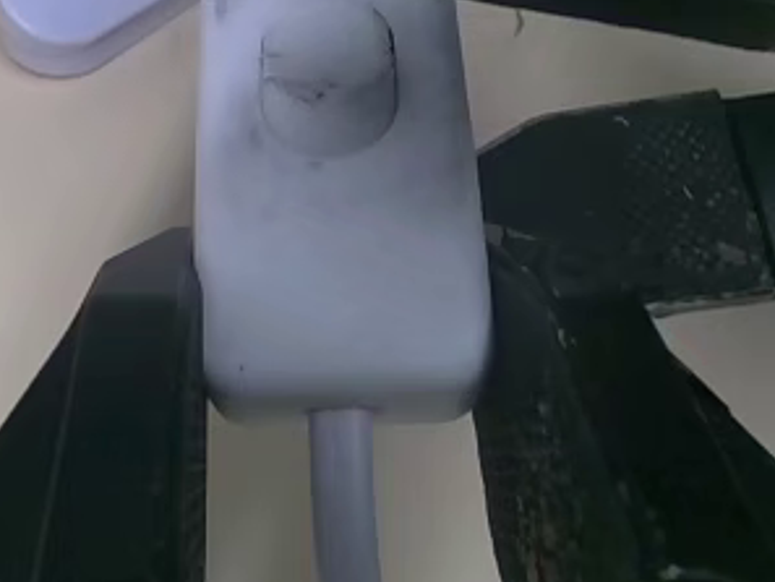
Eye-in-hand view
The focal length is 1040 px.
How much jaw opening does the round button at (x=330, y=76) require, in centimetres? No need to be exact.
1 cm

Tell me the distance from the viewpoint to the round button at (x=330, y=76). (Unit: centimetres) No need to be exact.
9 cm

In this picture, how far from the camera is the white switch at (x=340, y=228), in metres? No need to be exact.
0.08 m

